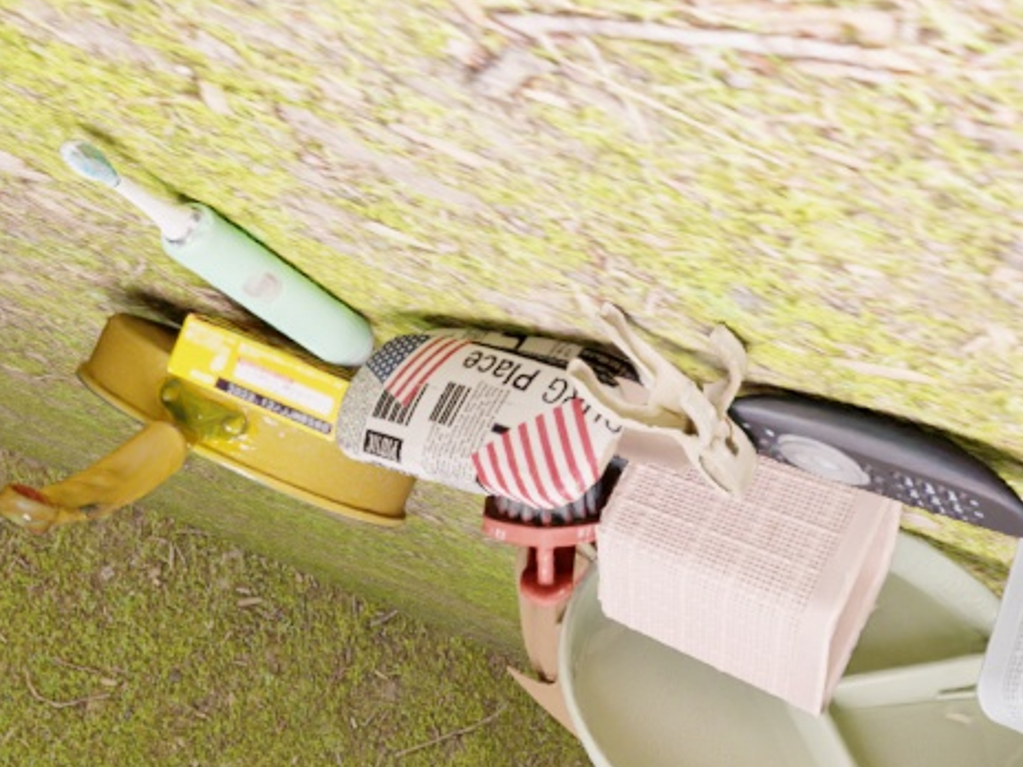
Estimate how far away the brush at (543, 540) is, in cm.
93.4
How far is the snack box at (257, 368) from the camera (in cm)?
100.1
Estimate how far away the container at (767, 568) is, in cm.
87.7
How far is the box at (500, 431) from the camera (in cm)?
85.0
